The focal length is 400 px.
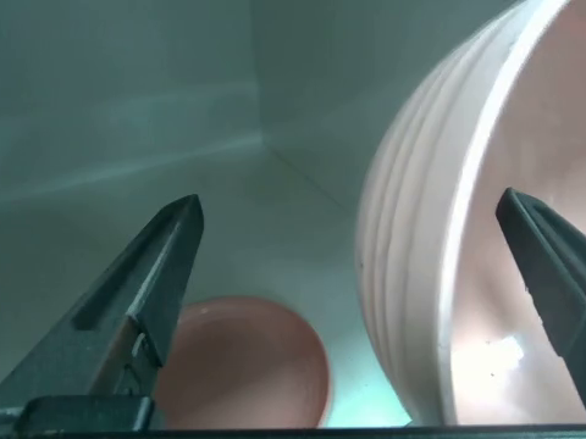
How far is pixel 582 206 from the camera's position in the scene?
0.158 metres

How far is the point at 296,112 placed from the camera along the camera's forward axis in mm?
605

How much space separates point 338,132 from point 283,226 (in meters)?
0.139

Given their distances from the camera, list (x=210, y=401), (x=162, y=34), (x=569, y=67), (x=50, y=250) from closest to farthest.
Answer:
(x=569, y=67), (x=210, y=401), (x=50, y=250), (x=162, y=34)

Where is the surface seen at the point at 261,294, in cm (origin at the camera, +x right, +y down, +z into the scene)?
(-2.9, 7.4, 40.1)

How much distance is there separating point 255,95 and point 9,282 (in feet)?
1.511

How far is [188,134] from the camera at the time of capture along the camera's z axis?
0.686 metres

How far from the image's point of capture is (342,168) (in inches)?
20.67

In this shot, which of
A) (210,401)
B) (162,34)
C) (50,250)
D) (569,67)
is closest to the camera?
(569,67)

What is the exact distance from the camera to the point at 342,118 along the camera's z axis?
19.65 inches

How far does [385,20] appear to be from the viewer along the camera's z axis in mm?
393

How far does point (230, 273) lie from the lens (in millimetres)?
426

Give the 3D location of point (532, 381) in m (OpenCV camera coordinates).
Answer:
(0.095, 0.064, 0.150)

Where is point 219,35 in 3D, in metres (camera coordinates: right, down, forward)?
(-0.111, -0.282, 0.627)

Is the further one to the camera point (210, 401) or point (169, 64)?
point (169, 64)

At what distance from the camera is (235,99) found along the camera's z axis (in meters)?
0.696

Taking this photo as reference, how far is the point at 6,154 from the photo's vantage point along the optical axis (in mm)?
581

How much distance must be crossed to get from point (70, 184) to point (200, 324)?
0.329 meters

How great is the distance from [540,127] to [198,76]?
589 millimetres

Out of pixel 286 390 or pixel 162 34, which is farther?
pixel 162 34

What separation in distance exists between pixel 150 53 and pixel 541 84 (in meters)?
0.582

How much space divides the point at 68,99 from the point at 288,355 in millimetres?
492

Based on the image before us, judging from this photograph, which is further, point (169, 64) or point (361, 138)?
point (169, 64)
